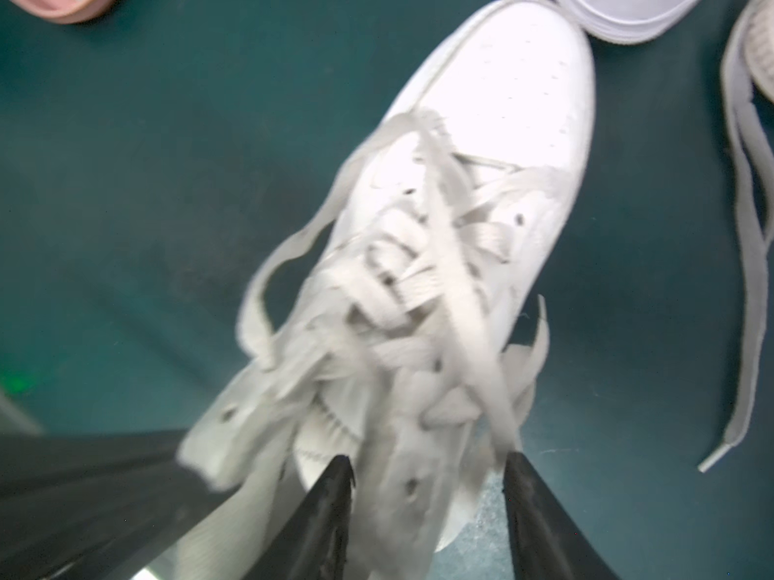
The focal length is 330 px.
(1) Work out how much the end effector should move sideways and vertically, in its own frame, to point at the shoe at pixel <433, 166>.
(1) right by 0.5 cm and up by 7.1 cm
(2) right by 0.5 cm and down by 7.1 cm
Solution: 1
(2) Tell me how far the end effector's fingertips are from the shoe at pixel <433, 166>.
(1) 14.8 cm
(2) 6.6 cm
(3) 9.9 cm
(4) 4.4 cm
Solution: 3
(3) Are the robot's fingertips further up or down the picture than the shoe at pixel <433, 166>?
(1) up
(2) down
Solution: 2
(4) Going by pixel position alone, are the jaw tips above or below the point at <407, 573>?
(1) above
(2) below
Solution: 1
